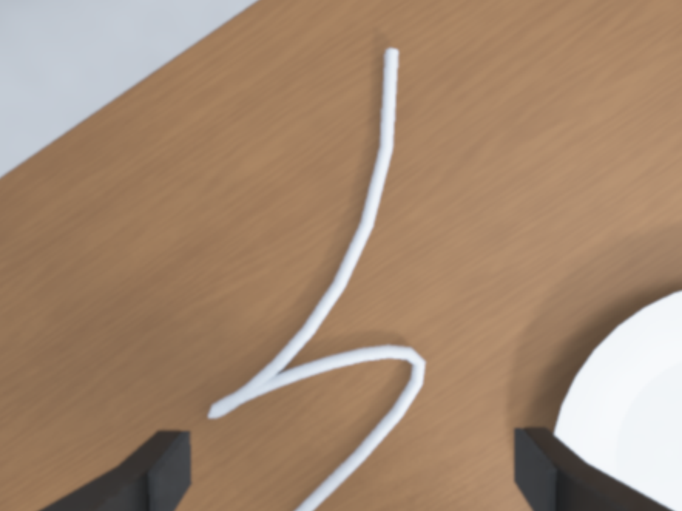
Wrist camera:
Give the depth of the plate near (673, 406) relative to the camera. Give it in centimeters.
28.0

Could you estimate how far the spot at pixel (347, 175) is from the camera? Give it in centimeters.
27.6

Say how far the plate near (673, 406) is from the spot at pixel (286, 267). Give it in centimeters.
23.0

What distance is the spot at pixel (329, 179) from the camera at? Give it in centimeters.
27.6

